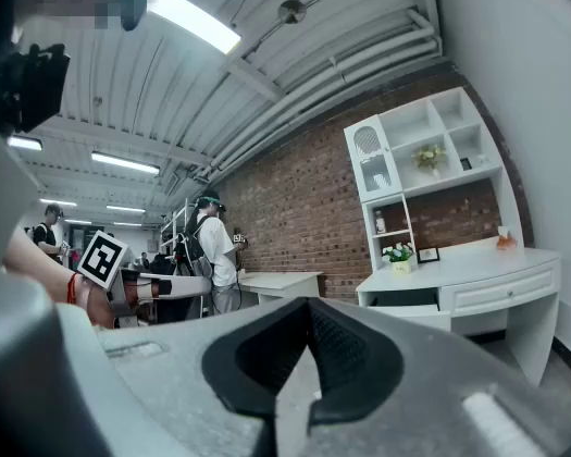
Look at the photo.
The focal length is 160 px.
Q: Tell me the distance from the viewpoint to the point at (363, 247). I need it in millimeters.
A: 1371 mm from the camera.
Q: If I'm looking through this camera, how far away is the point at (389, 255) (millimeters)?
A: Somewhere near 845 mm.
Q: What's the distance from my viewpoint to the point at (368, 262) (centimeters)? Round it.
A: It's about 134 cm away.
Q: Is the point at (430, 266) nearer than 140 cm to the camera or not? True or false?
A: True
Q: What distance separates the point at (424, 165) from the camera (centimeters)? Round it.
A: About 91 cm.
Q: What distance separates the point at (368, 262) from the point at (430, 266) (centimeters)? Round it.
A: I get 57 cm.
